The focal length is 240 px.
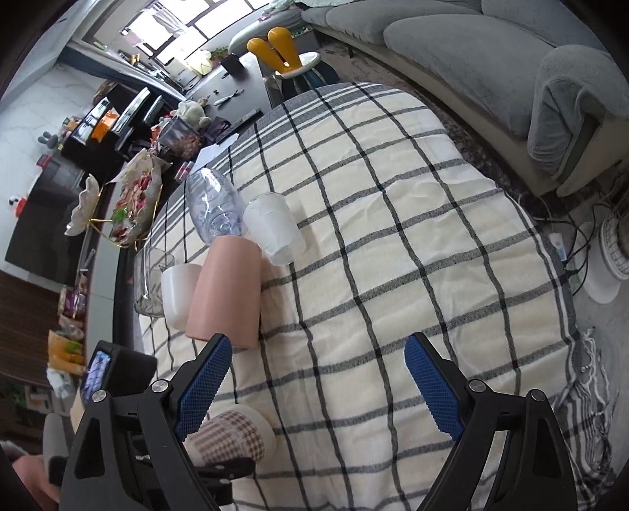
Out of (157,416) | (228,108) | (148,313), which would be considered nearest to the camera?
(157,416)

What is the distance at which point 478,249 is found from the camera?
0.574 feet

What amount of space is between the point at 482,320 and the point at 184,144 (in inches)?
32.51

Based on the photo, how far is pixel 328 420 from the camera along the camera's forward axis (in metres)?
0.19

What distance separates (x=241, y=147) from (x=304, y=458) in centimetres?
44.6

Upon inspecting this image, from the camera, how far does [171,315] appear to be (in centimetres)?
23.9

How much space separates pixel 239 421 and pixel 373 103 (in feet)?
1.33

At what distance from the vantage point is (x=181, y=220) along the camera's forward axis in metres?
0.38

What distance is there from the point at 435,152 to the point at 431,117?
2.49 inches

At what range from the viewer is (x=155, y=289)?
28.2 cm

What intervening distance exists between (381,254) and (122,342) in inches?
68.99

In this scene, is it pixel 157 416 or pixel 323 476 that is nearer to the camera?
pixel 157 416

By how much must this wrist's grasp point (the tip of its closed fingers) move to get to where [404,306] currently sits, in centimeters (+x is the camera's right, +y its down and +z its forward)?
(7.1, -0.6, 6.3)

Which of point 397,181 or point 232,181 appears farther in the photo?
point 232,181

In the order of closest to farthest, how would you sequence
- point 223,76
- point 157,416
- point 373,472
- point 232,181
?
1. point 157,416
2. point 373,472
3. point 232,181
4. point 223,76

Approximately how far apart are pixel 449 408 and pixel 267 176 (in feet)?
1.05

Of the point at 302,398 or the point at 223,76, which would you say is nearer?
the point at 302,398

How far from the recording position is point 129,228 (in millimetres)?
519

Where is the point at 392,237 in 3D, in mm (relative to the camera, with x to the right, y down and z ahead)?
(68, -30, 213)

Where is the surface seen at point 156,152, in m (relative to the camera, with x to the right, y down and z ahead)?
(-0.603, -0.440, 0.677)

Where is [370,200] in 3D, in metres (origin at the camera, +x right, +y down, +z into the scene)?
(0.053, -0.071, 0.233)

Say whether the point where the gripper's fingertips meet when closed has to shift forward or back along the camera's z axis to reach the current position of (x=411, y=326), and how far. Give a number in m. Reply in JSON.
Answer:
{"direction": "forward", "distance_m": 0.056}

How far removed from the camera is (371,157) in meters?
0.25

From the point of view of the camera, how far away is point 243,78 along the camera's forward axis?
765 millimetres

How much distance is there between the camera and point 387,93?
0.27m

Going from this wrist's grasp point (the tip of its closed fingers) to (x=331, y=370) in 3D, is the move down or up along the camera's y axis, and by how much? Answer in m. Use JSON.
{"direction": "down", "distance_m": 0.052}

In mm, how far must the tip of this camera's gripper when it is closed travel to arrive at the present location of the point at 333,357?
87
